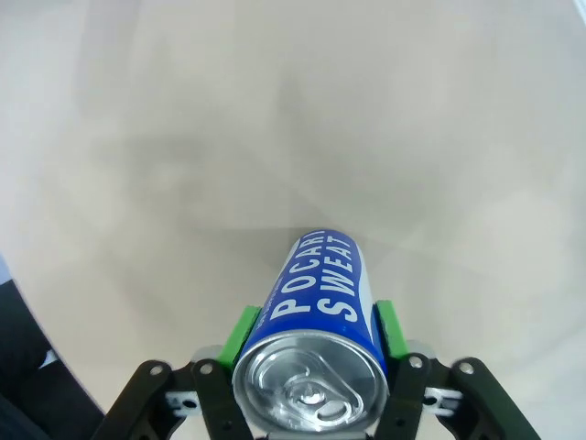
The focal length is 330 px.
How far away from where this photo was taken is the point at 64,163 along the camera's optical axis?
0.22m

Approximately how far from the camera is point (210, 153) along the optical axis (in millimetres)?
212

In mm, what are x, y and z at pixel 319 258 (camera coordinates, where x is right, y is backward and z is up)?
(13, -155, -16)

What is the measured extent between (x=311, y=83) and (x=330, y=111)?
2.1 centimetres

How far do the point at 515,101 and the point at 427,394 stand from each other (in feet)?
0.68

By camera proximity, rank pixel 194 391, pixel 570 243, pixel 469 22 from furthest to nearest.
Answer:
pixel 570 243 → pixel 469 22 → pixel 194 391

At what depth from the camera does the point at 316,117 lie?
0.662 ft

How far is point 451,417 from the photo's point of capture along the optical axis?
8.9 cm

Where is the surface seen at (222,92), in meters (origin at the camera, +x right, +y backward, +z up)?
(-0.046, -0.202, 0.087)

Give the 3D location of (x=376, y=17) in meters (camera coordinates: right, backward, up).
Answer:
(0.055, -0.183, 0.135)

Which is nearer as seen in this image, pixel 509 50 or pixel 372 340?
pixel 372 340

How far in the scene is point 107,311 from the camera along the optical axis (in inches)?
9.82

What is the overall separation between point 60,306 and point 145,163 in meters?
0.17

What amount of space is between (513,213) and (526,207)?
0.01 m

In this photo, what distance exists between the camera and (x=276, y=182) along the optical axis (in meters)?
0.21

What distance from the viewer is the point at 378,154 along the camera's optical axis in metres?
0.20

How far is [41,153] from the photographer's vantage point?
0.22 meters

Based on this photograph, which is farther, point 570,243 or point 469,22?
point 570,243

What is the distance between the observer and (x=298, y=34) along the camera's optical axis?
189 millimetres

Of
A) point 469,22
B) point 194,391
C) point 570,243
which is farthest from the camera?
point 570,243

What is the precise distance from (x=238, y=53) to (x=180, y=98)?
0.05 m

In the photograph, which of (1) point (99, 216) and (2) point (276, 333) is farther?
(1) point (99, 216)

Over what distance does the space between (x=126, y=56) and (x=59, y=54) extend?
0.07 m
